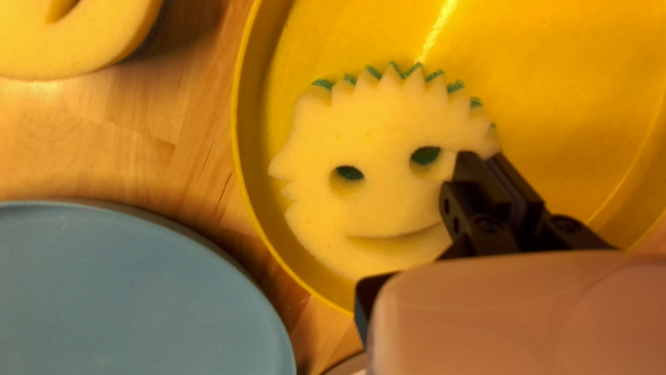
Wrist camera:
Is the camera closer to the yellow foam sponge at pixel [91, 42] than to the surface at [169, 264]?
yep
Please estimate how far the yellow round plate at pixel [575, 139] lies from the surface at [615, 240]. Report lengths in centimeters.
6.8 centimeters
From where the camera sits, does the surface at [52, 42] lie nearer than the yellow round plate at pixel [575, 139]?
yep
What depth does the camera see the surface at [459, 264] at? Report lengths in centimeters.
7.8 centimeters
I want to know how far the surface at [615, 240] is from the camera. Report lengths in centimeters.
22.1 centimeters
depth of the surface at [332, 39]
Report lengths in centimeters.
17.5 centimeters
